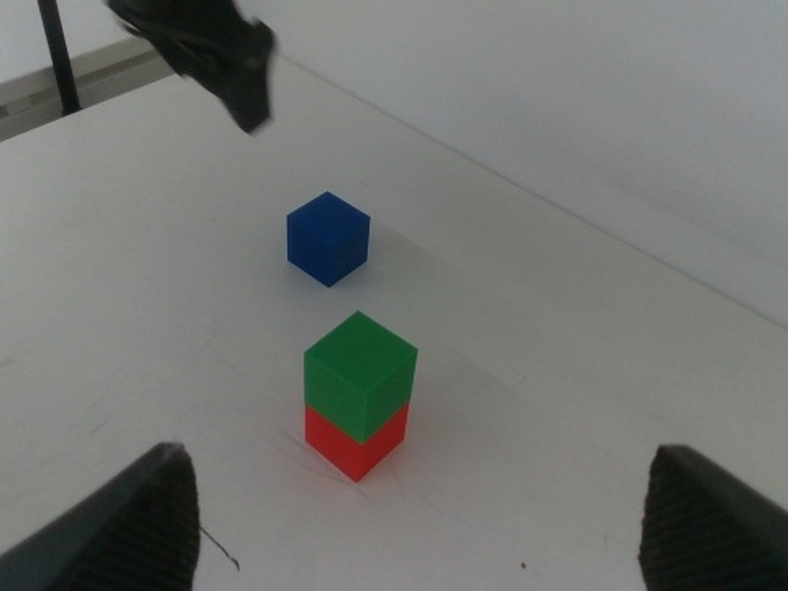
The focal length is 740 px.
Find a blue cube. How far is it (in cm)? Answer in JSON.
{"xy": [329, 238], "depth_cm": 60.0}
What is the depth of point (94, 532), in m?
0.087
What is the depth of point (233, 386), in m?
0.550
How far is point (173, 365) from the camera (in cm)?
55.9
